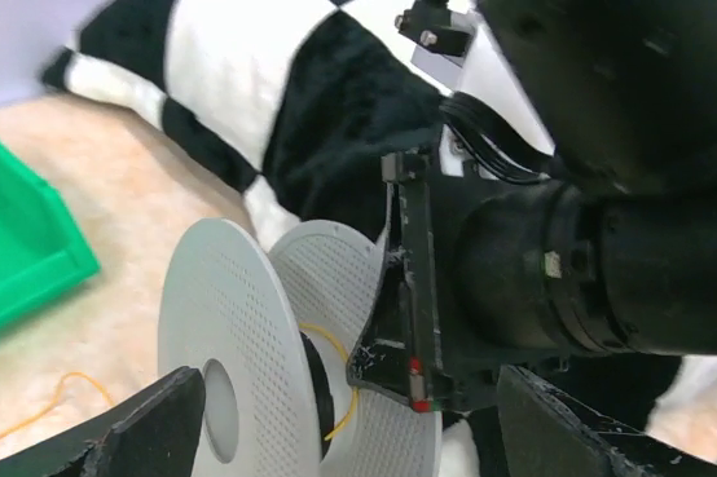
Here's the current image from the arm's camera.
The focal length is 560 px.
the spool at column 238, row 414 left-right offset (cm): left by 5.2
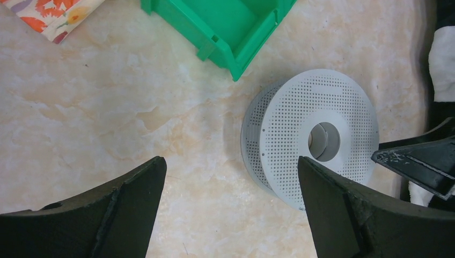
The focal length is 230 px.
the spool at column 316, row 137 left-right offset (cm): right by 13.8
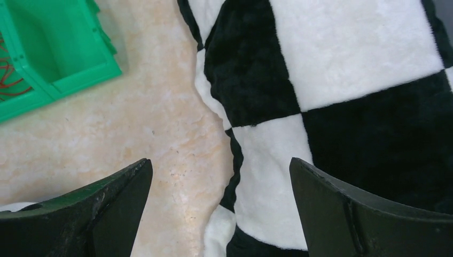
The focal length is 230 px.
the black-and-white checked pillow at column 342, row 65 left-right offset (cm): right by 12.1
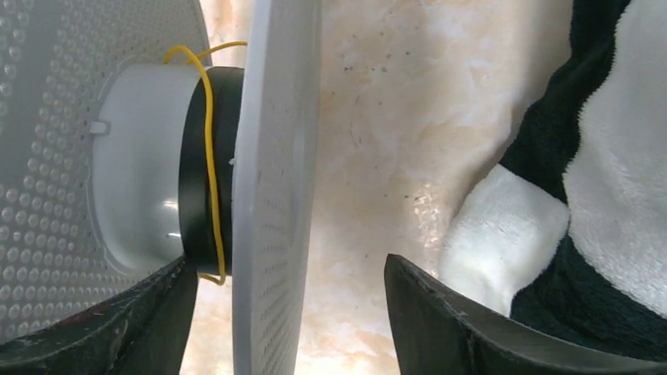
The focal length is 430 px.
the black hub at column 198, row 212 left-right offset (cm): left by 2.8
